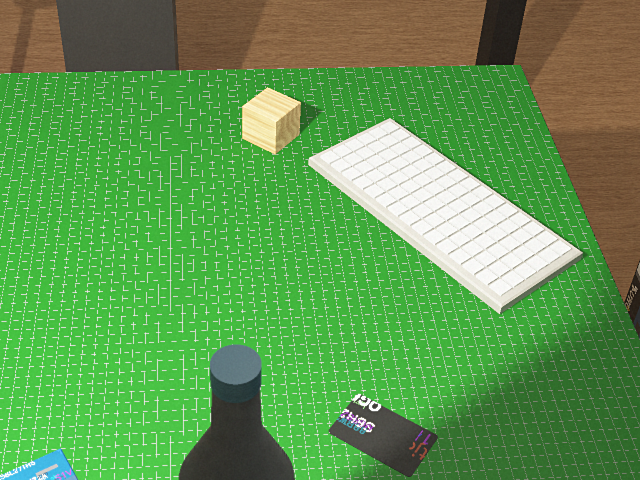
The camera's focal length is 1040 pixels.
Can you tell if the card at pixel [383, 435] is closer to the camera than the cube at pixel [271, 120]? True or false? True.
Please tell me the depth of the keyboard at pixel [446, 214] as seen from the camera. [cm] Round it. 114 cm.
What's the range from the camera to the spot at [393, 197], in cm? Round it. 116 cm.
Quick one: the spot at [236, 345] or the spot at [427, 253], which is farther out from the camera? The spot at [427, 253].
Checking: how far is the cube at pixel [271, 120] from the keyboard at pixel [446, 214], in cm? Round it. 23 cm.
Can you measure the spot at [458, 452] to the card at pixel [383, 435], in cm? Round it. 7 cm.
